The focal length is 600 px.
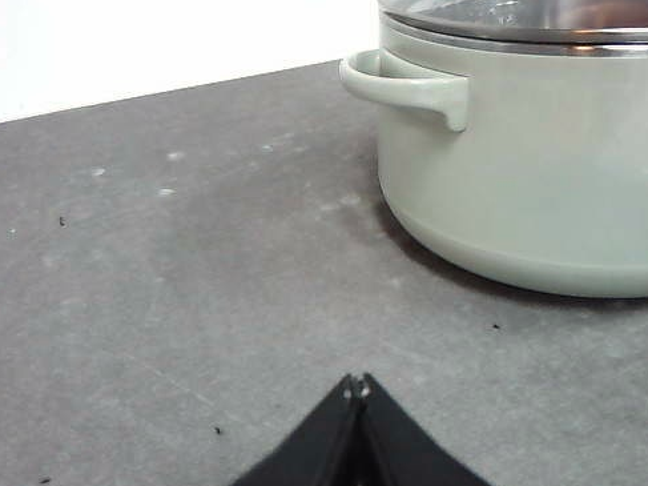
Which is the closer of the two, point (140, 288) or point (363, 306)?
point (363, 306)

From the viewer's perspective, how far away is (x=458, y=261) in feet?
1.073

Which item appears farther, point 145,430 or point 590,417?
point 145,430

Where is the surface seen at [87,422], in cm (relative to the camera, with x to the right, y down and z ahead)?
(-10.9, 8.3, 28.3)

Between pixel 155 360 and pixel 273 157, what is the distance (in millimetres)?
251

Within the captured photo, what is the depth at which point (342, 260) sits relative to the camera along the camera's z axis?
37.6 cm

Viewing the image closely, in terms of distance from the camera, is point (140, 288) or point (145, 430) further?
point (140, 288)

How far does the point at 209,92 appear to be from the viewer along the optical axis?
0.694m

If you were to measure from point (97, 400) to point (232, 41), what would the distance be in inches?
21.02

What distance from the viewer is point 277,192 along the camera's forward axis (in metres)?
0.465

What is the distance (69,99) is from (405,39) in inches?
20.45

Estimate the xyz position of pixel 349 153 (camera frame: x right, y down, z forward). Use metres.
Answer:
(0.021, -0.075, 0.512)

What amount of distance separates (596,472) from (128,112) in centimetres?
58.1

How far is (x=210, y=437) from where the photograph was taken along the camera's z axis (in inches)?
10.50

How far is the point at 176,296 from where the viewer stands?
0.362 metres

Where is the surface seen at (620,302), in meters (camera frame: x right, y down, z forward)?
(0.157, 0.032, 0.311)

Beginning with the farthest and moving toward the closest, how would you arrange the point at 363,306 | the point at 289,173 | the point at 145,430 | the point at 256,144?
1. the point at 256,144
2. the point at 289,173
3. the point at 363,306
4. the point at 145,430

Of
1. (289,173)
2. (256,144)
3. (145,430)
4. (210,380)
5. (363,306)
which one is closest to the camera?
(145,430)

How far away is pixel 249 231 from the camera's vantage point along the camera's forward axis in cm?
41.9

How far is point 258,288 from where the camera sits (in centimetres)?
36.0

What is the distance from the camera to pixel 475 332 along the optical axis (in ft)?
1.002

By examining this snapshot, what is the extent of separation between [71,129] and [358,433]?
1.979 ft

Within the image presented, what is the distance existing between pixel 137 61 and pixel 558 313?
0.569 meters
